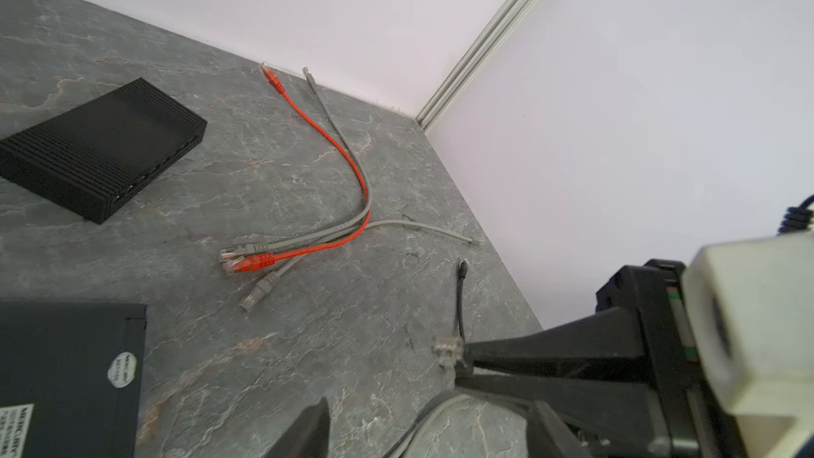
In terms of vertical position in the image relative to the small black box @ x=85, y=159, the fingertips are further down.
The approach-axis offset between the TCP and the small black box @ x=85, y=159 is 18.8 cm.
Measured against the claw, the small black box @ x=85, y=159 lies left.
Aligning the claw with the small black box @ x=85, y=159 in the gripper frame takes 25.0 cm left and 2.5 cm up.
